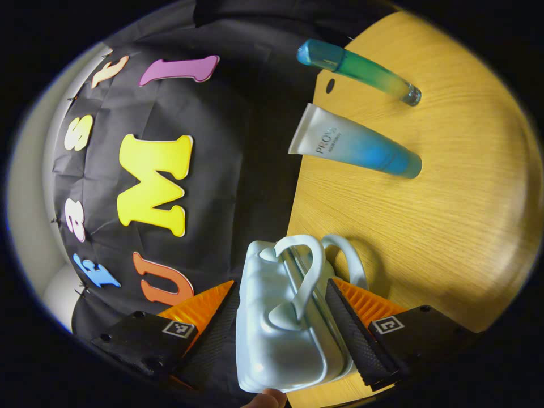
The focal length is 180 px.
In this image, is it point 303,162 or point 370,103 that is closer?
point 370,103

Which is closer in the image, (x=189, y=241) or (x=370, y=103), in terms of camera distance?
(x=370, y=103)

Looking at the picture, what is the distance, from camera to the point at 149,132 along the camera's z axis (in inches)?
16.92

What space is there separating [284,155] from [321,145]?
1.301ft

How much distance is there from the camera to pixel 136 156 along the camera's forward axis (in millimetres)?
441

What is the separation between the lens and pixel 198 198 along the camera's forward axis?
0.494m

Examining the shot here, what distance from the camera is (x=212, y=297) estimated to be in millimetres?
104

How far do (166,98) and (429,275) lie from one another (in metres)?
0.726

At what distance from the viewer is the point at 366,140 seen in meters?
0.116

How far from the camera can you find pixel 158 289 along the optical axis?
0.562m

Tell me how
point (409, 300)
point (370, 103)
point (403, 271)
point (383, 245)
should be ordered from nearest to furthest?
point (409, 300) → point (403, 271) → point (383, 245) → point (370, 103)

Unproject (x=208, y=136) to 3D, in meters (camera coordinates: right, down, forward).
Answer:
(-0.180, -0.213, 0.457)

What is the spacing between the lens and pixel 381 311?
74 millimetres

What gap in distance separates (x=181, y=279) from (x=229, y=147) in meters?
0.540

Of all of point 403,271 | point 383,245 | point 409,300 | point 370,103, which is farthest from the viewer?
point 370,103

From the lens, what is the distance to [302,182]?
19.34 inches

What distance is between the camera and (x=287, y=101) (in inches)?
18.22

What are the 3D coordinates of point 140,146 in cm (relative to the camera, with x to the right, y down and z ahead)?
(-41.8, -20.6, 43.6)

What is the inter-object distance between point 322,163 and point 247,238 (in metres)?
0.326

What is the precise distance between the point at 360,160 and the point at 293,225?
1.307 ft

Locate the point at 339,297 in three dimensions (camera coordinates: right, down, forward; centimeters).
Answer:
(4.5, 7.2, 10.2)

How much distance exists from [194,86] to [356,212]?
22.98 inches

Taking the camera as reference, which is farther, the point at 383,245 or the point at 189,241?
the point at 189,241
